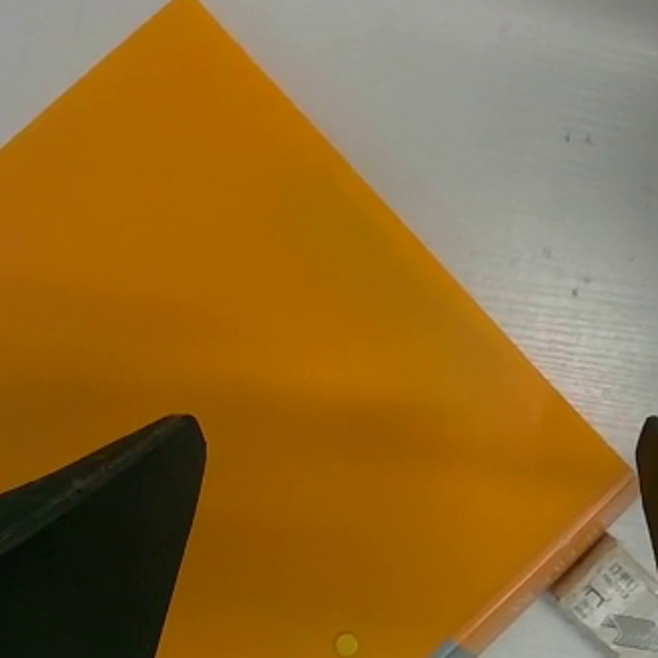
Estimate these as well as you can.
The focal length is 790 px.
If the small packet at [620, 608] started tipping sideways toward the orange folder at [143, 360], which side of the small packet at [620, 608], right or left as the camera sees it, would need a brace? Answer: Left
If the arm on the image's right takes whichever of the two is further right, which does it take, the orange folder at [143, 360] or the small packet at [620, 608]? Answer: The small packet
